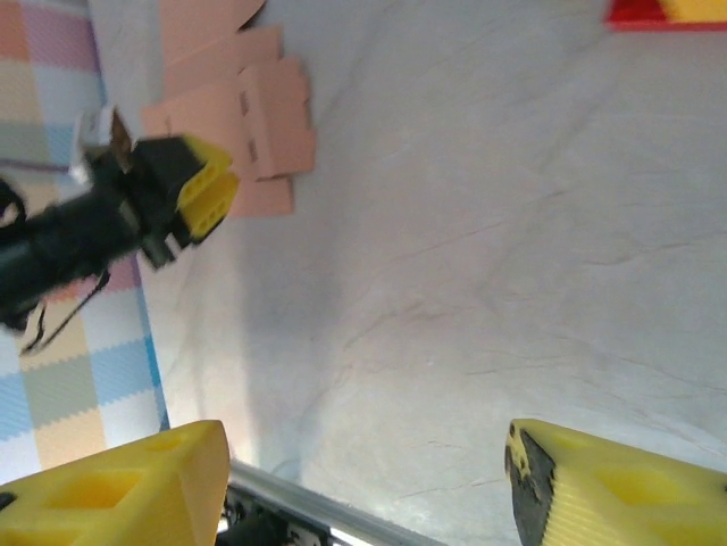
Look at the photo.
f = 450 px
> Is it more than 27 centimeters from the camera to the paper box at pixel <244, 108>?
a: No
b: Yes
b: Yes
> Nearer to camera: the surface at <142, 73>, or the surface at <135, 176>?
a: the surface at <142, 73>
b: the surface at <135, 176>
b: the surface at <135, 176>
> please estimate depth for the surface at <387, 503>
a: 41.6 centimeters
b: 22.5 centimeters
a: 41.6 centimeters
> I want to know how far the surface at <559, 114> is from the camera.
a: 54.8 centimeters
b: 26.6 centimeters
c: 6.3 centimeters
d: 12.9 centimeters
b: 26.6 centimeters
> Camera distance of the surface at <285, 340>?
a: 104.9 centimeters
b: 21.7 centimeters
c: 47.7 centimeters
c: 47.7 centimeters
